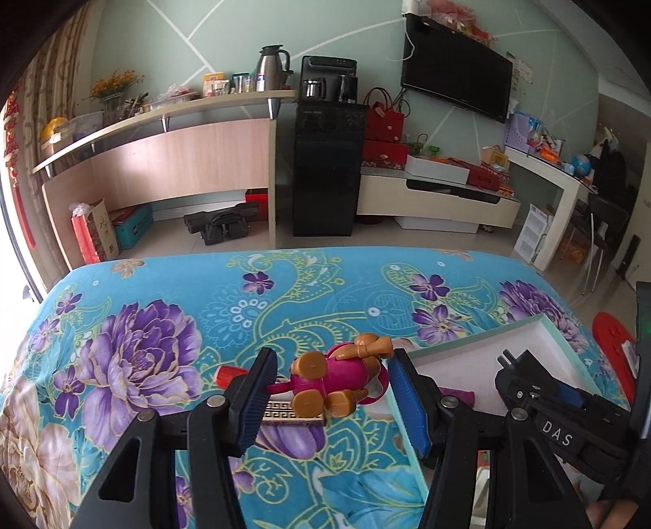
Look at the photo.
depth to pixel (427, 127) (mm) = 1340
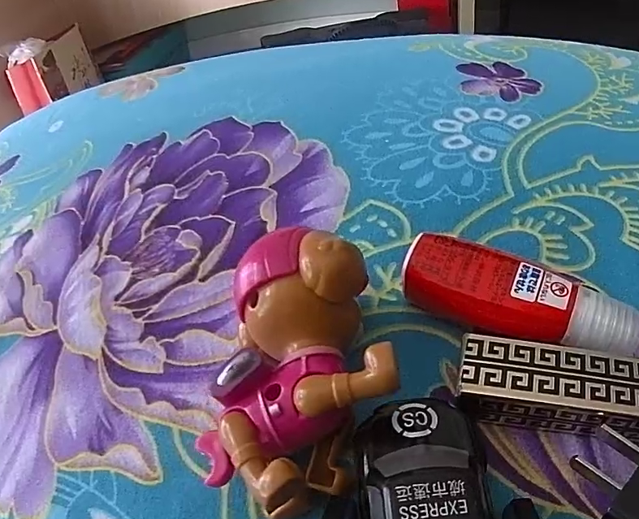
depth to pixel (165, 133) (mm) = 283
